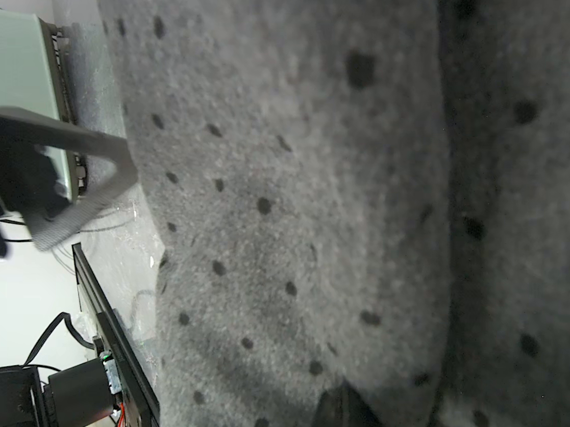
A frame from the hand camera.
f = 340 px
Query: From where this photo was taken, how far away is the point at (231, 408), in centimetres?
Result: 11.6
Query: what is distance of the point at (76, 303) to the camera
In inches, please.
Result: 29.1
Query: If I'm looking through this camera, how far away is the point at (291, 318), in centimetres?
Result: 10.0
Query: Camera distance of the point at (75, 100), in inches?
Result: 18.6
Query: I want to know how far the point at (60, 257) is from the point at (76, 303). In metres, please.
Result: 0.095
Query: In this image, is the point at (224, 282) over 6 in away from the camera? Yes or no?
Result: no
